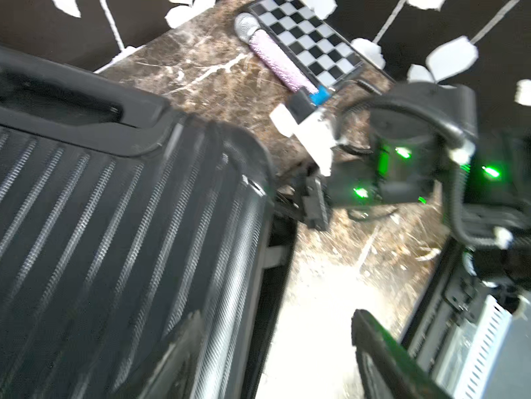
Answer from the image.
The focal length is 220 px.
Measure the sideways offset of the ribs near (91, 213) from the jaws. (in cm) left 12.7 cm
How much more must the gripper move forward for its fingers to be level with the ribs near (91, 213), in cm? roughly 7.0 cm
